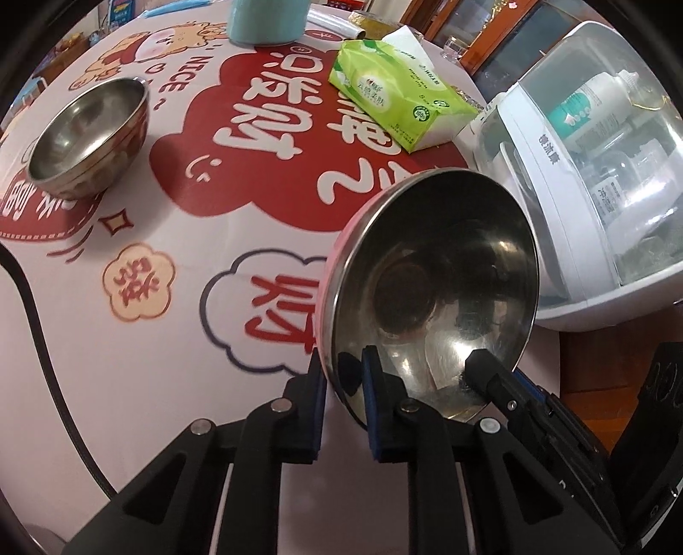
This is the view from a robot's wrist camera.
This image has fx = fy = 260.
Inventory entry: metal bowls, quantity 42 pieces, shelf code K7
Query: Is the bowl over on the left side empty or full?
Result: Empty
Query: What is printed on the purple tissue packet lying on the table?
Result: The tissue packet is actually bright green, with a pale label and small writing on it.
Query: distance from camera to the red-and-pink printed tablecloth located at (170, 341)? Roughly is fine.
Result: 5 inches or so.
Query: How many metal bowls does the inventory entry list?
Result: The entry lists 42 pieces.
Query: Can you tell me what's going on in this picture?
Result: A black gripper holds a metal bowl tilted on its side over a table with a pink and red printed cover, with another bowl, a tissue packet and a clear-sided container of bottles nearby.
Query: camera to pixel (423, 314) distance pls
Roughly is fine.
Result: The depth is 6 inches.
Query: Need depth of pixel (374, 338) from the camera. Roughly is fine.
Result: The depth is 6 inches.
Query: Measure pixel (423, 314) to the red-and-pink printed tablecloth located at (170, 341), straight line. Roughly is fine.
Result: It comes to 6 inches.
